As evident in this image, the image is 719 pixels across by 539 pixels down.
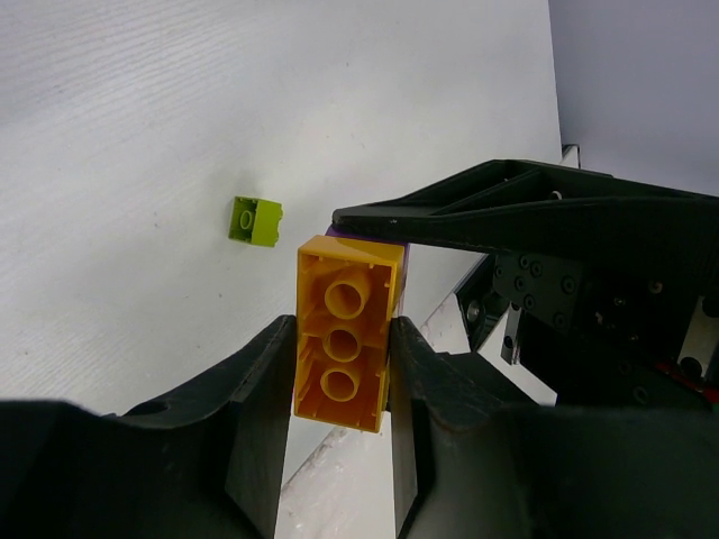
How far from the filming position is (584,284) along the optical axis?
0.512 ft

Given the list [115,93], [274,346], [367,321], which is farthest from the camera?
[115,93]

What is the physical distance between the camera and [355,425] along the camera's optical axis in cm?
15.2

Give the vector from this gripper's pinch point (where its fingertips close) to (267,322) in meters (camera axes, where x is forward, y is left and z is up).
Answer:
(0.204, 0.064, -0.020)

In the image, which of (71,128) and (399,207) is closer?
(399,207)

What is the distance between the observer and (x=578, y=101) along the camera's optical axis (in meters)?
0.682

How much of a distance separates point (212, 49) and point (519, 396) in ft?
0.896

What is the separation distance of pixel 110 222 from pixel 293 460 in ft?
0.863

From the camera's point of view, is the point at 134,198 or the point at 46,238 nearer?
the point at 46,238

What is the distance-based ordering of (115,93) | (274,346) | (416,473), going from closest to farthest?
(416,473) → (274,346) → (115,93)

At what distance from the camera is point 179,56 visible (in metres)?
0.269

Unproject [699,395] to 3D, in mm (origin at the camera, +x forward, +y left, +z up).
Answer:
(122, -97, -34)

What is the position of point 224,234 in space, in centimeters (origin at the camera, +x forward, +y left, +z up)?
(31.2, 9.3, 3.0)

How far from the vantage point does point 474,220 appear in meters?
0.141

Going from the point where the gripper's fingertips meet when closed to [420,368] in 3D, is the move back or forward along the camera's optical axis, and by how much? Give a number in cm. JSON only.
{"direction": "back", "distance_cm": 5.3}

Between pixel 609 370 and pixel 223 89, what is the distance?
0.906 ft

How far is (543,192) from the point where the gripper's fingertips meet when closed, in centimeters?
9.2

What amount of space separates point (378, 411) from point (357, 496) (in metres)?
0.384

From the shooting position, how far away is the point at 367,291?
13.7 centimetres

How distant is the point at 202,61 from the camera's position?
0.280 meters

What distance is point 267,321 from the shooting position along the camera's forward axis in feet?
1.158

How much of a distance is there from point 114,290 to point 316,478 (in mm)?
271

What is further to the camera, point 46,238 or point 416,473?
point 46,238

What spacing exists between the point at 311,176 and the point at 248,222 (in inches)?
3.02

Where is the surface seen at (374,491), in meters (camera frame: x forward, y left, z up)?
(0.500, -0.023, -0.246)

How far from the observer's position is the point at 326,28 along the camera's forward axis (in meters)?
0.341

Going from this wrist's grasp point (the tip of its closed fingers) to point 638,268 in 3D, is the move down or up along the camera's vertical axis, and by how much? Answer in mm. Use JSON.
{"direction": "up", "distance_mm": 19}
